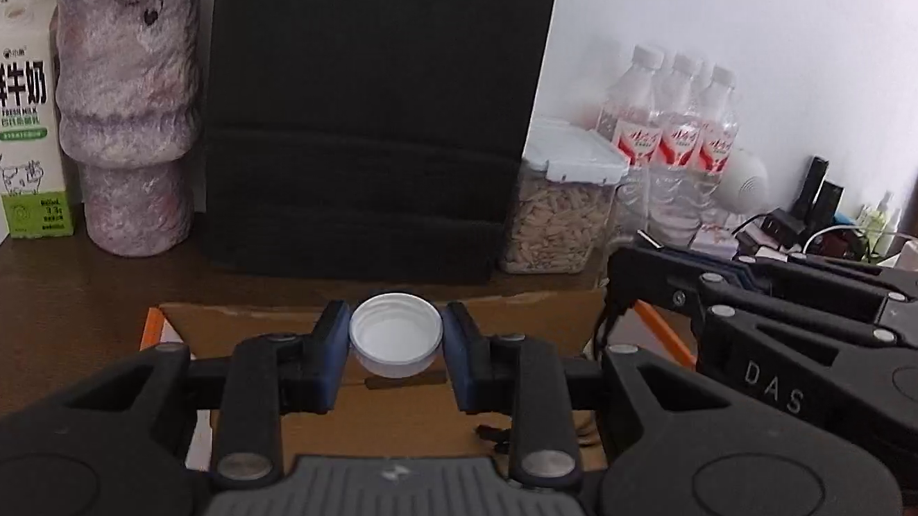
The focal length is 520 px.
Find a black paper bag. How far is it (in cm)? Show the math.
Pixel: (381, 84)
Opposite edges: (210, 56), (532, 107)
Apparent span = sqrt((532 - 210)^2 + (107 - 56)^2) = 326 px
Physical span: about 25.6 cm
Depth = focal length * physical span / apparent span = 520 * 25.6 / 326 = 40.8 cm
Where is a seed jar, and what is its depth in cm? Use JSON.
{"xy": [565, 209], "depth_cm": 46.3}
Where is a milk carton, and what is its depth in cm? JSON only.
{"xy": [24, 112], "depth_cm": 37.2}
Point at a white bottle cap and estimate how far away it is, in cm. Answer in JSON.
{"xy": [397, 333], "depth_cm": 14.5}
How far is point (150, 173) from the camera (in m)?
0.411
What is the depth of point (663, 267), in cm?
16.4
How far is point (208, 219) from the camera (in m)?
0.422
